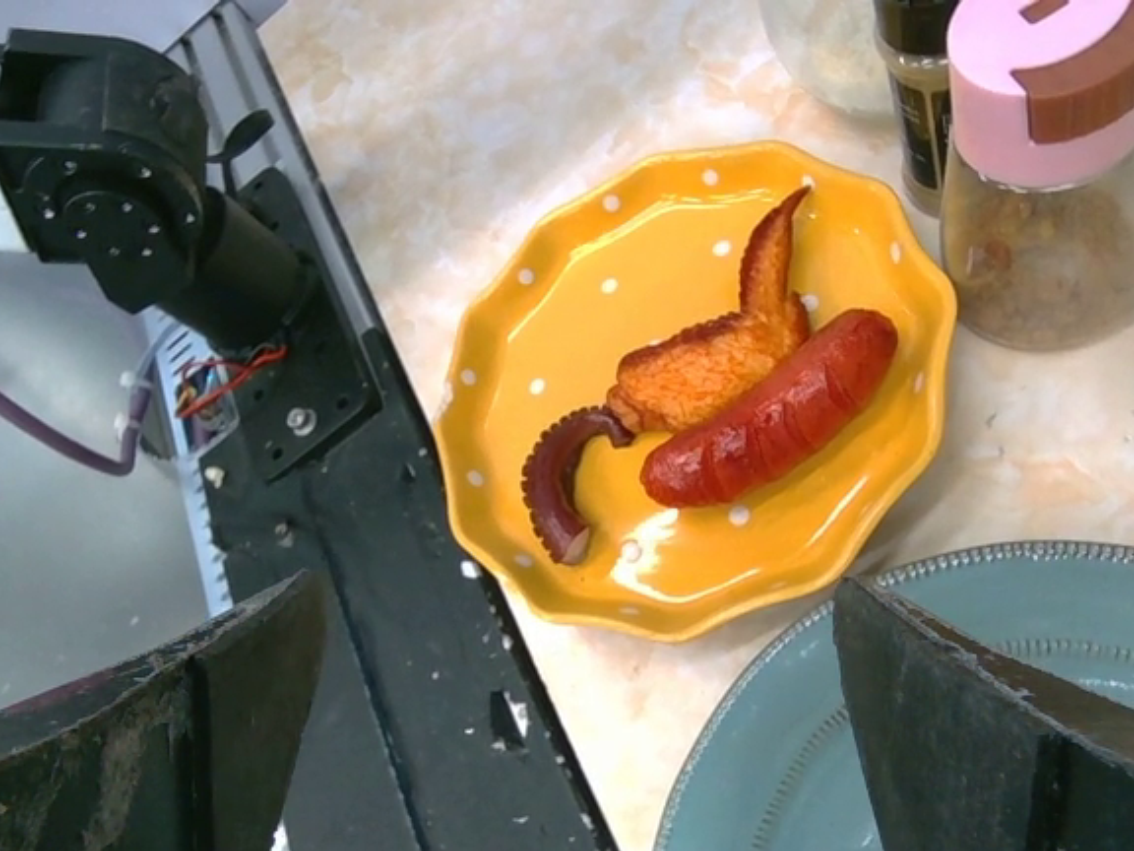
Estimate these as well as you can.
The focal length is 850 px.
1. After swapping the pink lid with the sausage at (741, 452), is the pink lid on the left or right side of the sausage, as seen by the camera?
left
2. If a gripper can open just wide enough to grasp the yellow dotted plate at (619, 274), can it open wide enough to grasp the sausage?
yes
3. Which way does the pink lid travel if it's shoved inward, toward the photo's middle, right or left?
left
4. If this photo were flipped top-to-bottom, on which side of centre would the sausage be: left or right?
right
